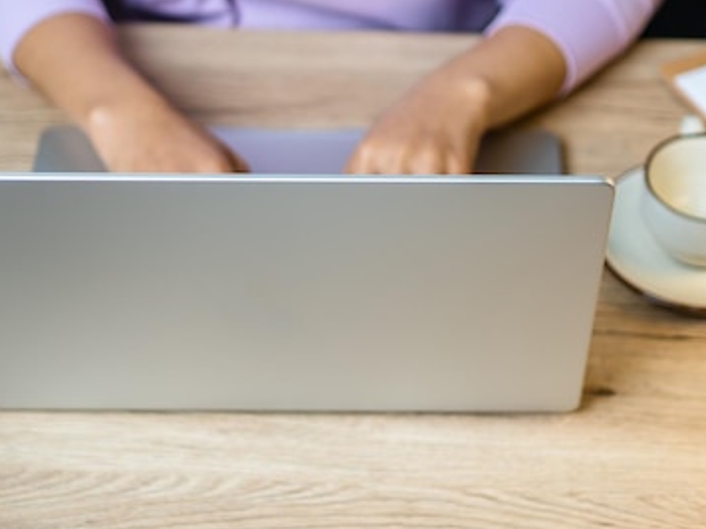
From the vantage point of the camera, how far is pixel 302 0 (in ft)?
3.73

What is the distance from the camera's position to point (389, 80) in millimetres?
976

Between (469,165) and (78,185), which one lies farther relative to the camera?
(469,165)

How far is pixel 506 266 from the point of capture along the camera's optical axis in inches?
25.5

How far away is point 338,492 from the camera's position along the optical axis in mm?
704

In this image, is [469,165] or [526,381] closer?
[526,381]

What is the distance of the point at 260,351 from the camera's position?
0.70 m

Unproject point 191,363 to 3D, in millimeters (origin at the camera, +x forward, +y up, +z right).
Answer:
(715, -58, -94)

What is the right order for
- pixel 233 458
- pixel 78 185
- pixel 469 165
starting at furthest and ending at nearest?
1. pixel 469 165
2. pixel 233 458
3. pixel 78 185

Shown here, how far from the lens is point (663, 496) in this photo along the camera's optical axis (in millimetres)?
693

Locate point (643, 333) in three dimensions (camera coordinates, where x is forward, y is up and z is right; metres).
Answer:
(0.78, -0.05, 0.19)

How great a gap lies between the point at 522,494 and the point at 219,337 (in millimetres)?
196

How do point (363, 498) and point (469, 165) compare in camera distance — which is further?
point (469, 165)

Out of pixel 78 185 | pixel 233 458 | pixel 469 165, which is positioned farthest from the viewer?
pixel 469 165

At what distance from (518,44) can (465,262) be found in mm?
359

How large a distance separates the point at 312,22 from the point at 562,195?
1.97 feet

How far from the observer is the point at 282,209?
0.62 m

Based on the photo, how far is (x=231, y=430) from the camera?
0.74 m

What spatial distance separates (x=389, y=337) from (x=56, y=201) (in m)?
0.20

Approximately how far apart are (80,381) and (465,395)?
23 cm

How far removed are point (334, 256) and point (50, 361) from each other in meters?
0.19

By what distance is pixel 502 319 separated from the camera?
2.23 ft

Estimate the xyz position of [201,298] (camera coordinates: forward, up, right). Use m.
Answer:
(0.67, -0.02, -0.08)
